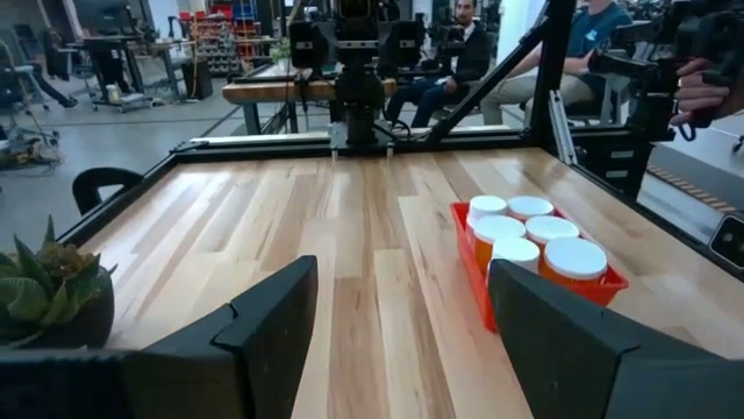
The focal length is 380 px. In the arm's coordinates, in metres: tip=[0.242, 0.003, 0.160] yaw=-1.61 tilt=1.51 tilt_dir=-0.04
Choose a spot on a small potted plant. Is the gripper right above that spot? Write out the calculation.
Small potted plant: pixel (55, 281)
Going straight down, the gripper lands: below the image
Gap right in the image: about -0.240 m
Gap up in the image: about 0.129 m
Image right, in the arm's axes = (cos(yaw), sin(yaw)) = (cos(-1.61), sin(-1.61)) = (-0.039, -0.999)
Image up, in the arm's axes = (-sin(yaw), cos(yaw)) = (0.999, -0.039)
Move = gap right * image right + gap up * image up = -0.240 * (-0.039, -0.999) + 0.129 * (0.999, -0.039) = (0.138, 0.235) m
Target = tip + move = (0.242, 0.003) + (0.138, 0.235) = (0.380, 0.238) m
Length of the move = sqrt(0.138^2 + 0.235^2) = 0.273 m
Lined up (within 0.02 m)? 0.273 >= 0.02, so no
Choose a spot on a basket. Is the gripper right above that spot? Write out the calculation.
Basket: pixel (600, 292)
Going straight down, the gripper lands: below the image
Gap right in the image: about 0.152 m
Gap up in the image: about 0.138 m
Image right, in the arm's axes = (cos(yaw), sin(yaw)) = (cos(-1.61), sin(-1.61)) = (-0.039, -0.999)
Image up, in the arm's axes = (-sin(yaw), cos(yaw)) = (0.999, -0.039)
Move = gap right * image right + gap up * image up = 0.152 * (-0.039, -0.999) + 0.138 * (0.999, -0.039) = (0.132, -0.157) m
Target = tip + move = (0.242, 0.003) + (0.132, -0.157) = (0.374, -0.154) m
Length of the move = sqrt(0.132^2 + (-0.157)^2) = 0.205 m
Lined up (within 0.02 m)? 0.205 >= 0.02, so no
